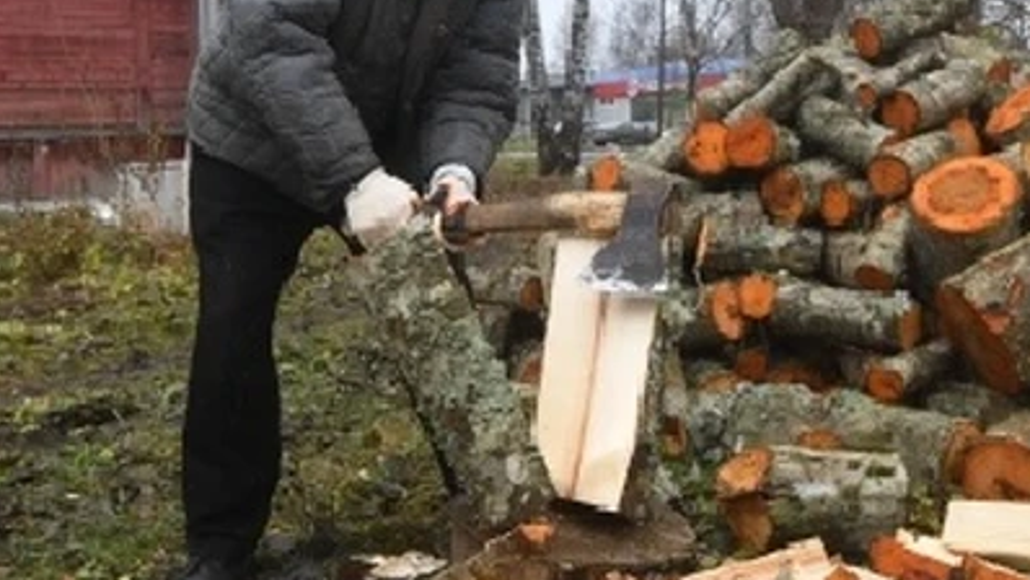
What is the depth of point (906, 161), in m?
4.176
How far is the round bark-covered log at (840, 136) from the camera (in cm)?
452.0
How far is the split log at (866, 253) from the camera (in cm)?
392.4
